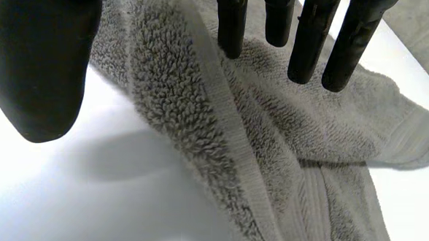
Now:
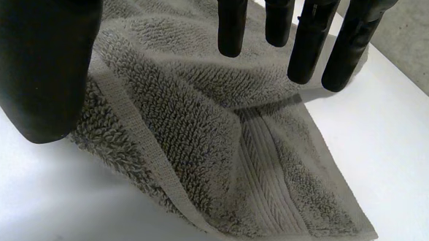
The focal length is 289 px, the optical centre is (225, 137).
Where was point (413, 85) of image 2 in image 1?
out of view
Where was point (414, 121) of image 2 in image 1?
out of view
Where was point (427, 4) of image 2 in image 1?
out of view
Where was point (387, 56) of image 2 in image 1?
out of view
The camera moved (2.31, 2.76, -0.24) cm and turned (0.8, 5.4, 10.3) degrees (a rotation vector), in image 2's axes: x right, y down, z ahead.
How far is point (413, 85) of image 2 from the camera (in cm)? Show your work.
Match in image 1: out of view, so can't triangulate
Depth by eye ≈ 55.9 cm
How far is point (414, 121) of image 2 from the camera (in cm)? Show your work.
Match in image 1: out of view, so can't triangulate
Depth by eye ≈ 45.7 cm
